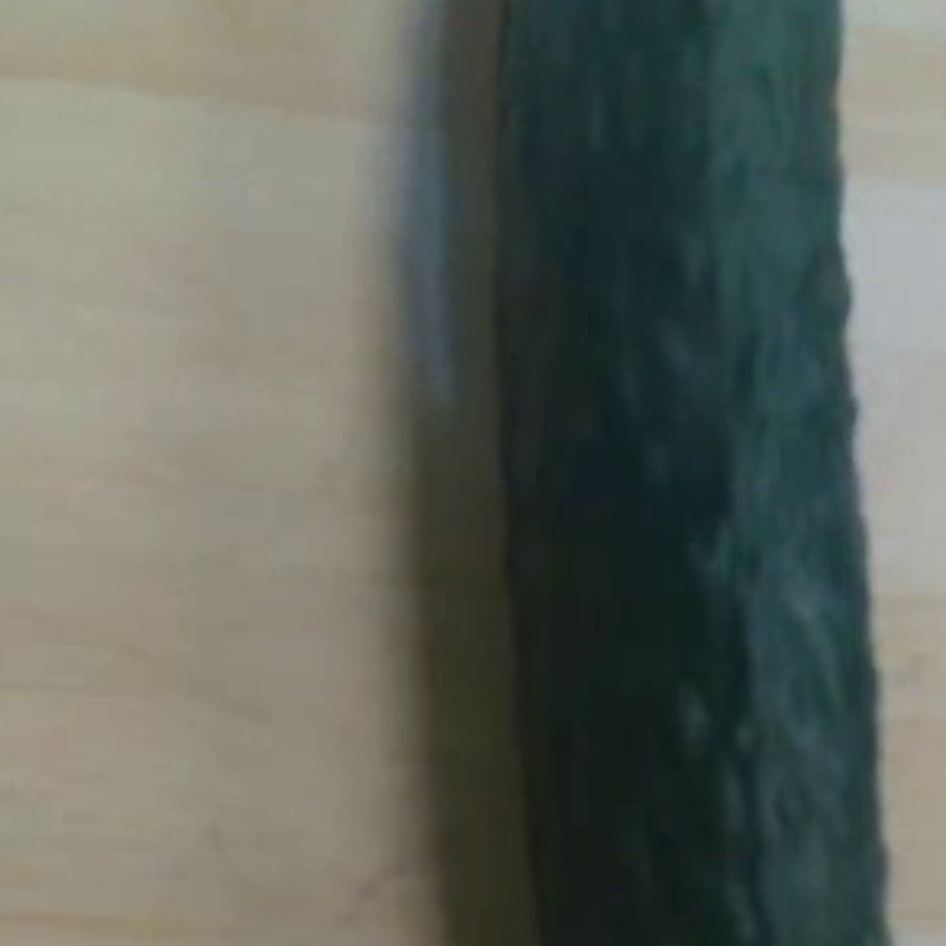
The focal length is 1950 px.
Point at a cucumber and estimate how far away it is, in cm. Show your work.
Position in the image: (705, 624)
Endpoints: (518, 692), (873, 671)
Apparent size = √((873 - 518)² + (692 - 671)²) = 356 px
True size ≈ 3.6 cm
Distance from the camera = focal length · true size / apparent size = 1950 · 3.6 / 356 = 19.7 cm
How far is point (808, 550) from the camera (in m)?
0.20
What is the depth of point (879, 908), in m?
0.19
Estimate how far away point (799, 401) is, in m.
0.20
